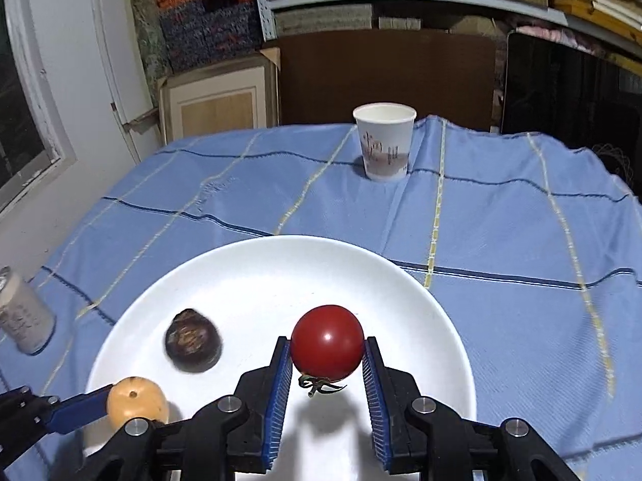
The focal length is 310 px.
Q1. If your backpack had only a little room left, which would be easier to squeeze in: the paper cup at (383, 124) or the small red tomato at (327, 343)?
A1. The small red tomato.

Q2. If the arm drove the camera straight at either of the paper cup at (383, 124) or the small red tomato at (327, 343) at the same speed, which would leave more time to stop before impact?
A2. The paper cup.

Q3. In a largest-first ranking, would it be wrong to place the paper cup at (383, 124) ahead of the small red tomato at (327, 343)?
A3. No.

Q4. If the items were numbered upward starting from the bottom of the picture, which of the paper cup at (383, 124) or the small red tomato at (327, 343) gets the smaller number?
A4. The small red tomato.

